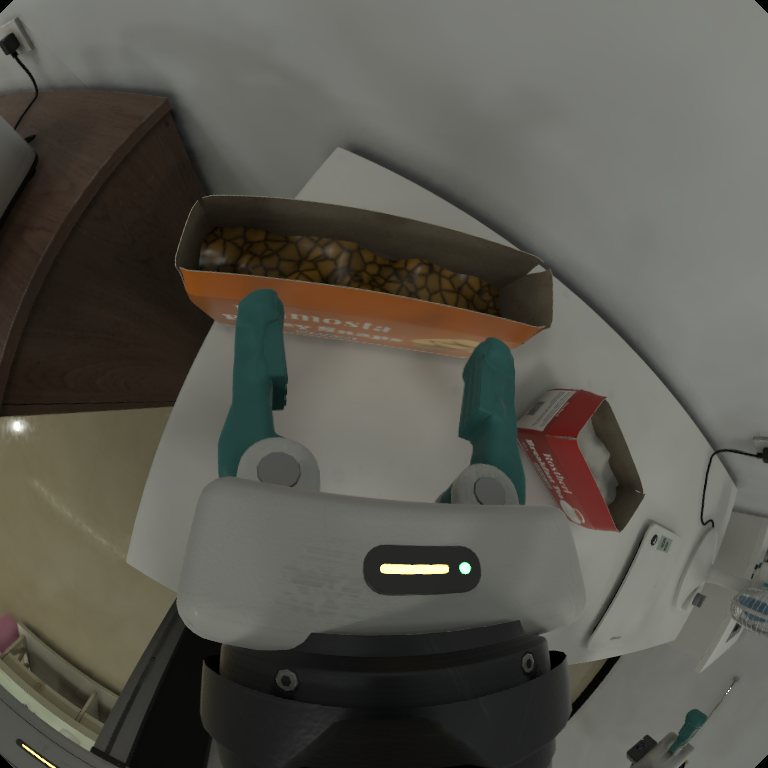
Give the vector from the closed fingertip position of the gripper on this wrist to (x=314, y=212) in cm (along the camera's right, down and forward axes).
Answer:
(-3.6, -7.3, 3.2)

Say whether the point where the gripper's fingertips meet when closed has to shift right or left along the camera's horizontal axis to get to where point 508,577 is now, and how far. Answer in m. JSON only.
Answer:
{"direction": "right", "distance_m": 0.022}

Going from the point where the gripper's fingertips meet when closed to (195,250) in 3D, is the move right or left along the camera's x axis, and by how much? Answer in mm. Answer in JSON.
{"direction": "left", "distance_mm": 107}

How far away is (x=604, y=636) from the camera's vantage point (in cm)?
30.3

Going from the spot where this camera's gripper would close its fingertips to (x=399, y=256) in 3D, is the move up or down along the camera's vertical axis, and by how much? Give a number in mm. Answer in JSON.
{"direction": "up", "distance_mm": 67}

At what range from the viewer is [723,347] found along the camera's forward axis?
227mm

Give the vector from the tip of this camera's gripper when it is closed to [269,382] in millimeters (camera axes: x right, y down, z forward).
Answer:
(-29, 19, -39)

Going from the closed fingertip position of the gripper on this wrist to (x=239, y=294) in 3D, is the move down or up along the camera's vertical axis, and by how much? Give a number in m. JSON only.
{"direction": "up", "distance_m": 0.028}

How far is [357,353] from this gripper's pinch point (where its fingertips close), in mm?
138

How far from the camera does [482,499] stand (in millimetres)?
71

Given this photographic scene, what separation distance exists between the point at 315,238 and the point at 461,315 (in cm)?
10.3

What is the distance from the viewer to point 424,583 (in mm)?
41

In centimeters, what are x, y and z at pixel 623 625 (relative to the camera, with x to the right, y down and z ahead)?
(39.2, 39.5, 31.4)

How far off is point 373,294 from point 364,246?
0.07 metres

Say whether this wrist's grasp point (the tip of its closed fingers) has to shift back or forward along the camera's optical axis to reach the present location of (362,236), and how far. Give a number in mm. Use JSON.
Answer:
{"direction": "forward", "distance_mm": 60}

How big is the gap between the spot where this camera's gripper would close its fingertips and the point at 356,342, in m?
0.14

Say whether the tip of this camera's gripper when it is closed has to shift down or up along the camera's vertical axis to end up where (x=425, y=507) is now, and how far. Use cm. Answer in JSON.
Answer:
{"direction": "down", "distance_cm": 4.0}

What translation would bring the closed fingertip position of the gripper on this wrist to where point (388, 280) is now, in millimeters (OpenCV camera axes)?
(4, -49, 83)

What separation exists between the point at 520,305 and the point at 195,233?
0.21 metres

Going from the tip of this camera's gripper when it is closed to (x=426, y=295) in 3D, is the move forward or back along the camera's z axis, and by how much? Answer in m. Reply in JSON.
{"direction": "forward", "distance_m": 0.091}
